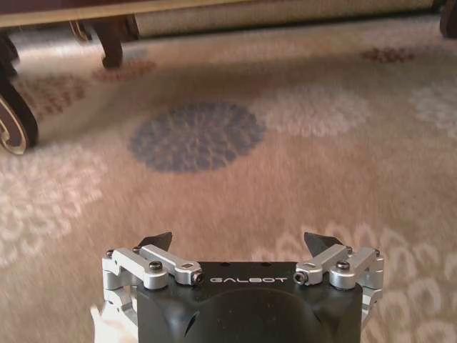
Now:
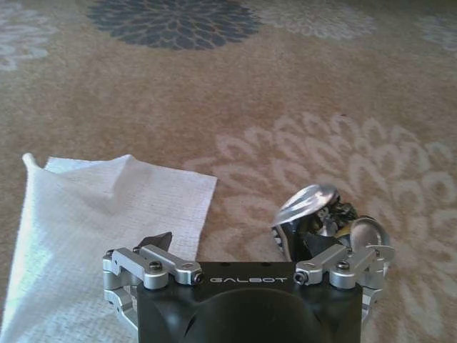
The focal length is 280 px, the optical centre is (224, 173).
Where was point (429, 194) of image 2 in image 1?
[414, 306]
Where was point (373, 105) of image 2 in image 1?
[365, 208]
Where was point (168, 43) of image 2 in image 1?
[190, 167]
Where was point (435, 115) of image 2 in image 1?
[425, 211]
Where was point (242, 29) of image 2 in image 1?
[250, 140]
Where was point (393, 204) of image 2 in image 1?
[379, 319]
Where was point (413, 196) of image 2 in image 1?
[398, 309]
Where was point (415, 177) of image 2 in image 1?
[401, 287]
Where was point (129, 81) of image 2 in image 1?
[161, 213]
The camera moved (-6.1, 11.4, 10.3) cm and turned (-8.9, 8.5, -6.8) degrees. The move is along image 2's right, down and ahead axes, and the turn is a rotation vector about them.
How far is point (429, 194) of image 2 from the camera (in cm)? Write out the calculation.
Same point in image 1: (414, 306)
Lens distortion: small
Corrected for the turn = (414, 306) rotated by (8.9, -8.5, 6.8) degrees = (338, 264)
Disparity in x = 338 - 429 = -91 px
Pixels from centre = 338 - 224 = 114 px
Depth = (focal length · move right - pixels from centre · move ahead) / disparity = (280 · (-6.1) - 114 · 10.3) / (-91) = (-1708 - 1174.2) / (-91) = -2882.2 / (-91) = 31.7 cm
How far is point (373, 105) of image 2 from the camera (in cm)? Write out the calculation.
Same point in image 1: (365, 208)
Lens distortion: small
Corrected for the turn = (365, 208) rotated by (8.9, -8.5, 6.8) degrees = (313, 177)
Disparity in y = 177 - 105 = 72 px
Pixels from centre = 177 - 173 = 4 px
Depth = (focal length · move down - pixels from centre · move ahead) / disparity = (280 · 11.4 - 4 · 10.3) / 72 = (3192 - 41.2) / 72 = 3150.8 / 72 = 43.8 cm
